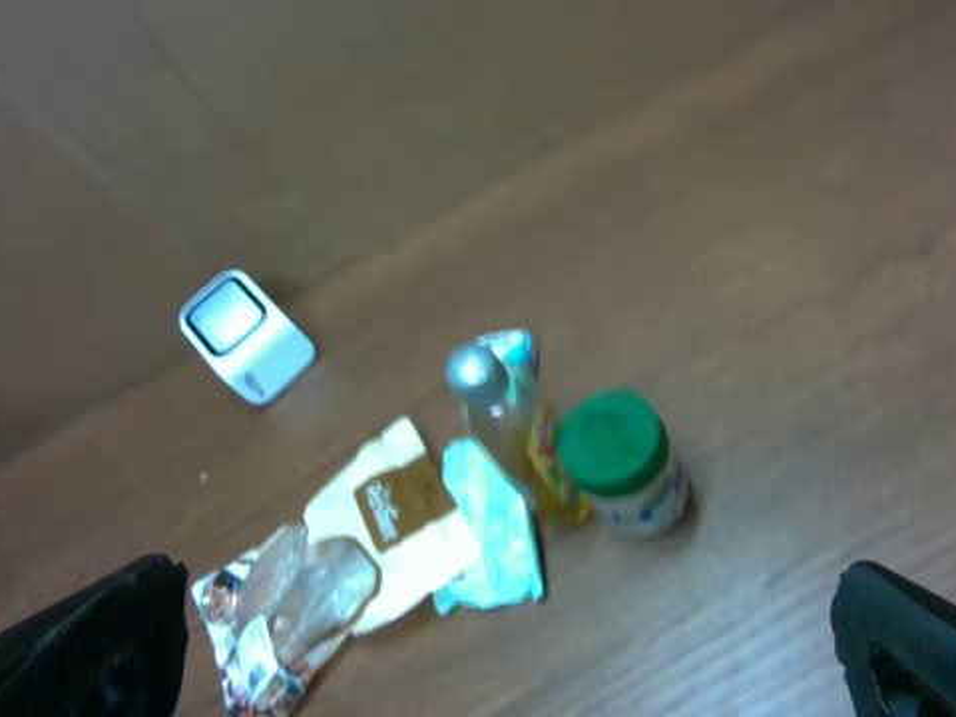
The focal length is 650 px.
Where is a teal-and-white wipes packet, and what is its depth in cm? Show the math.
Position in the image: (498, 584)
Edges: (470, 438), (490, 608)
Apparent span = √((490 - 470)² + (608 - 438)²) = 171 px
Physical span ≈ 12.6 cm
Depth = focal length · physical span / apparent span = 650 · 12.6 / 171 = 47.9 cm
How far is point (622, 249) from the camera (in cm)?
60.6
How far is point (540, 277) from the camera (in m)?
0.630
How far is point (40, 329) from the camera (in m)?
0.757
